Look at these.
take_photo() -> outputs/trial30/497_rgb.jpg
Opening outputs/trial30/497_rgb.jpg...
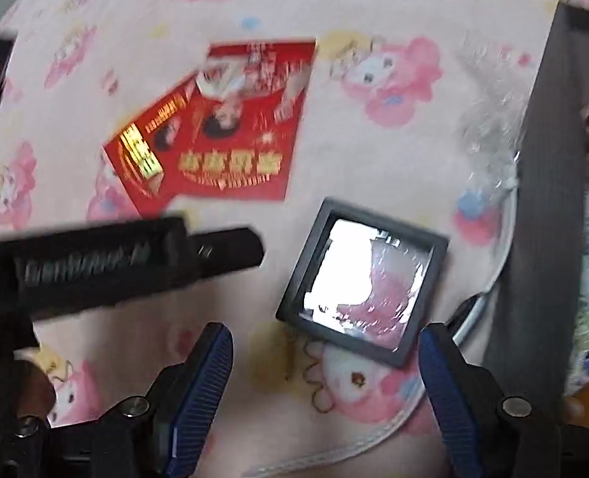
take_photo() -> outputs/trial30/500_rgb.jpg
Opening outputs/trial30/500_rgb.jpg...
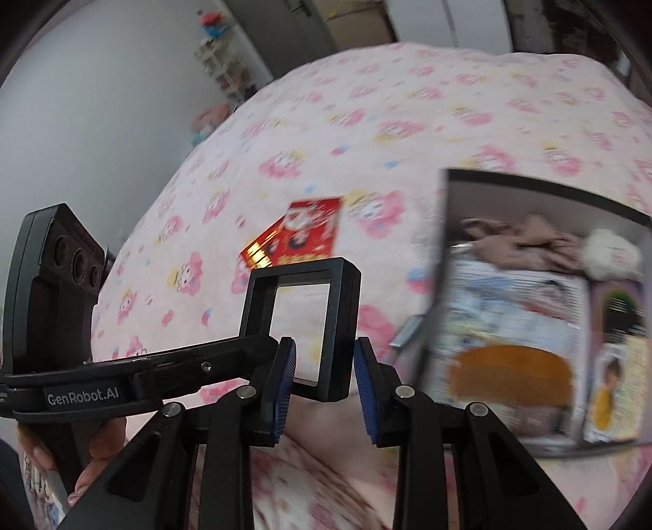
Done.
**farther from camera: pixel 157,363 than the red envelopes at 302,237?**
No.

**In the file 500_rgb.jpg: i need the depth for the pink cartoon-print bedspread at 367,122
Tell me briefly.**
461 mm from the camera.

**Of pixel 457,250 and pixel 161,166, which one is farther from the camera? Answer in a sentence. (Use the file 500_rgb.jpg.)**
The farther one is pixel 161,166.

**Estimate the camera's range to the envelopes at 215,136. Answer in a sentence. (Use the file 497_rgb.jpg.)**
The camera is 261 mm from the envelopes at 215,136.

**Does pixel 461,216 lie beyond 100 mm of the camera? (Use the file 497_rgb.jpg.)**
Yes.

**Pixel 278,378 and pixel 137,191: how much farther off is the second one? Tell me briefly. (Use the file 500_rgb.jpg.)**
Close to 1397 mm.

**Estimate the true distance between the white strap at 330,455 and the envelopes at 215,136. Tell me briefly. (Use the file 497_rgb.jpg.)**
approx 209 mm

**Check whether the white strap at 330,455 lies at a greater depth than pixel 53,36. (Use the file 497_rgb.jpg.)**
No.

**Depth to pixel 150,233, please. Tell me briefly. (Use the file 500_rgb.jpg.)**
Roughly 586 mm from the viewpoint.

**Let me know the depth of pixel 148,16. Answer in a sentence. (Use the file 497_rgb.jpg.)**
The camera is 316 mm from pixel 148,16.

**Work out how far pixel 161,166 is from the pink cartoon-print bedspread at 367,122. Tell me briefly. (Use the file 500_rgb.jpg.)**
About 1883 mm, straight-line.

